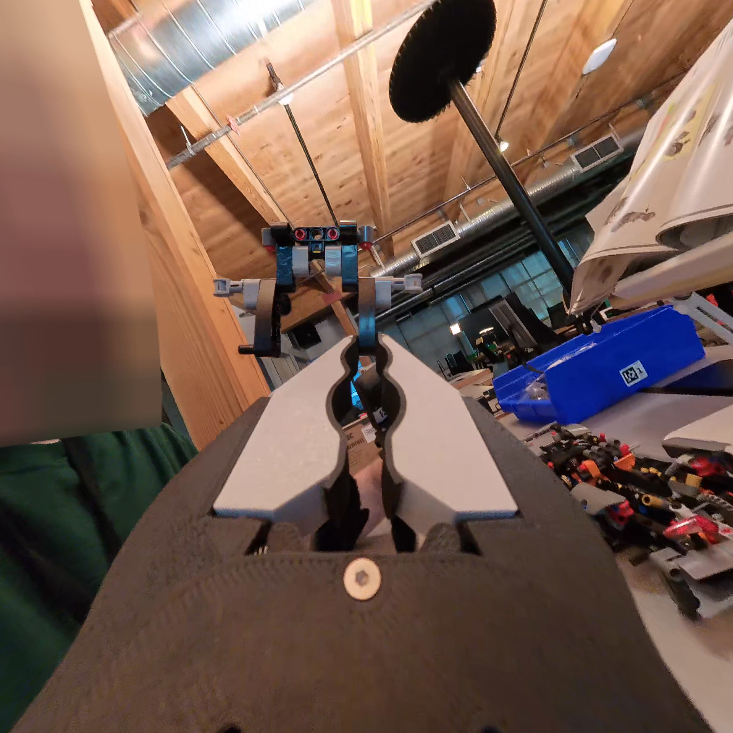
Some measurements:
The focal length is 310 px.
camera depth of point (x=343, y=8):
1.914 meters
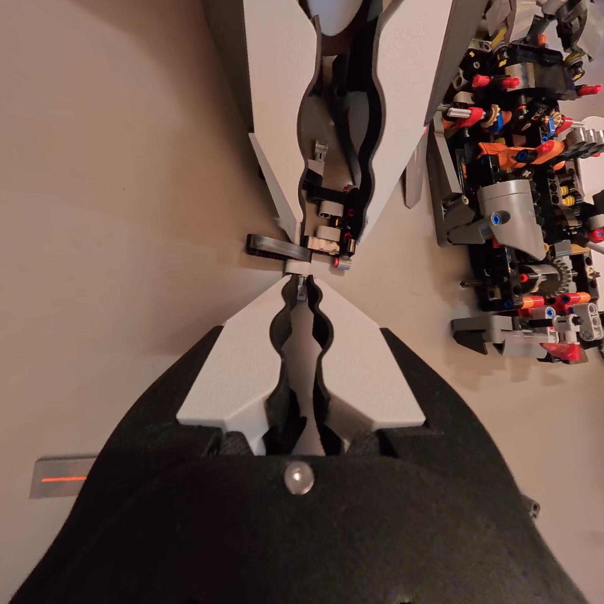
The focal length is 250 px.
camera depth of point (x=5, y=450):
0.117 meters
